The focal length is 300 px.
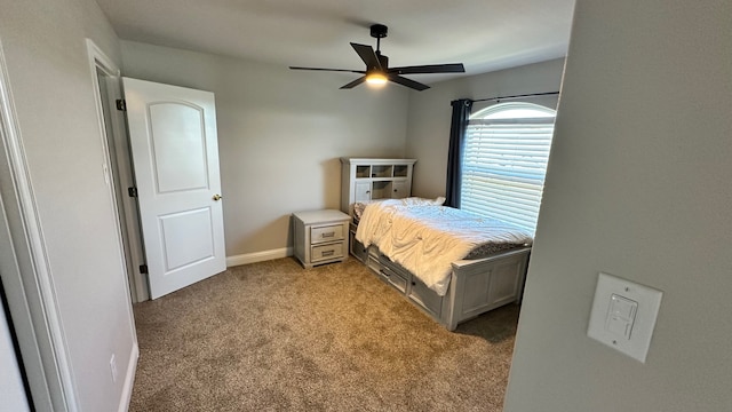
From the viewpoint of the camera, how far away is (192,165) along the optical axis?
2.94 m

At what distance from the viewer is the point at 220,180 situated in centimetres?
324

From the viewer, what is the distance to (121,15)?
2.10 metres

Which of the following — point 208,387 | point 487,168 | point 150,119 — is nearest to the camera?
point 208,387

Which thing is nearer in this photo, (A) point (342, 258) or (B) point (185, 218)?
(B) point (185, 218)

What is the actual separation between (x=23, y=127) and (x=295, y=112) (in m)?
2.83

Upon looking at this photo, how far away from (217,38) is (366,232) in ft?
7.68

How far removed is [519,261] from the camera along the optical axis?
8.98 feet

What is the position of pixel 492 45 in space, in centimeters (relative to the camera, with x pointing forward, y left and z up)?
(248, -104, 132)

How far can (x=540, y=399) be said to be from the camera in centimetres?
71

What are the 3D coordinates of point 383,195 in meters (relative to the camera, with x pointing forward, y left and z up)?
(4.34, -0.26, 0.16)

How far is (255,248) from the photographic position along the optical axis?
3705 mm

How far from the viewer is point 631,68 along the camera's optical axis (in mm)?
516

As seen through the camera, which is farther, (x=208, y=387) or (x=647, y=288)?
(x=208, y=387)

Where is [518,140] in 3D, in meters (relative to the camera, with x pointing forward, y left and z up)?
(3.19, -1.61, 0.70)

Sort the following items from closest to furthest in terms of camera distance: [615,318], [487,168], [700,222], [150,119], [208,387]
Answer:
[700,222], [615,318], [208,387], [150,119], [487,168]

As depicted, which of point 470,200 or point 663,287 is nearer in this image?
point 663,287

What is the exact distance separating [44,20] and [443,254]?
257cm

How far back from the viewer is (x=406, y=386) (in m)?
1.92

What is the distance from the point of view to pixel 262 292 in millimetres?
3002

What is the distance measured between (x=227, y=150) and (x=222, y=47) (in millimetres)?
1023

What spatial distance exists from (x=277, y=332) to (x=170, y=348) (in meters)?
0.74

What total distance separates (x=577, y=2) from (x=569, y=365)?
74 centimetres
